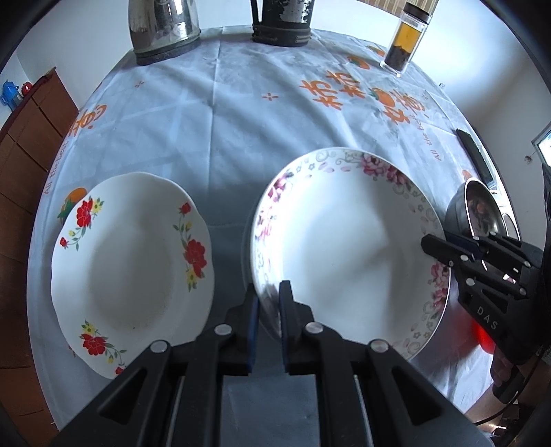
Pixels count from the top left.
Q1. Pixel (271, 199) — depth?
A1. Close to 13.8 centimetres.

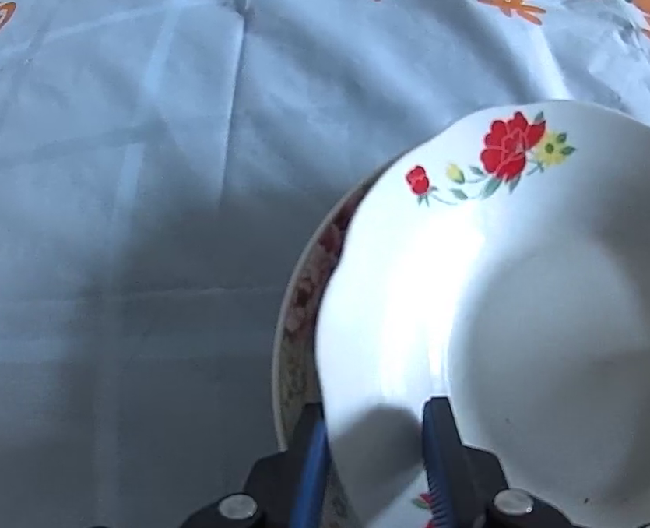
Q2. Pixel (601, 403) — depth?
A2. Close to 13.8 centimetres.

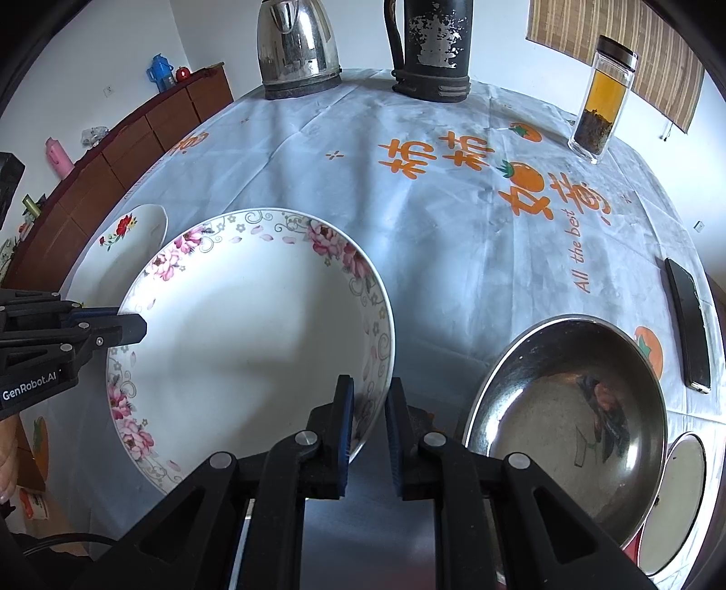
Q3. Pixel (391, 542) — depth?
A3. Close to 11.4 centimetres.

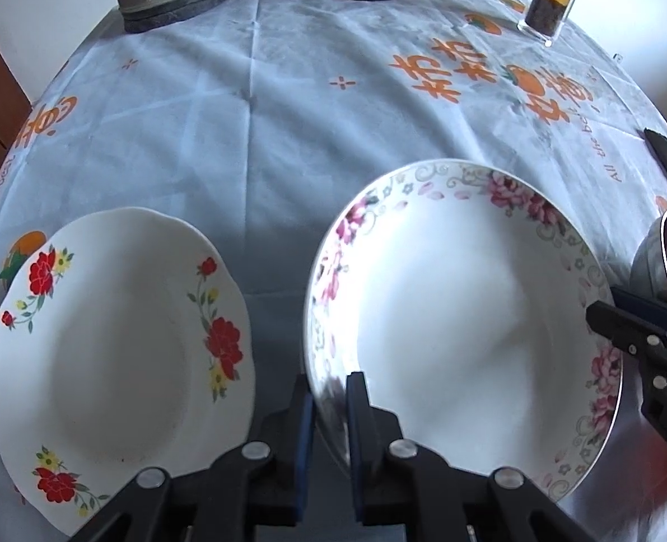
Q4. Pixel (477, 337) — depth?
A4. Close to 16.3 centimetres.

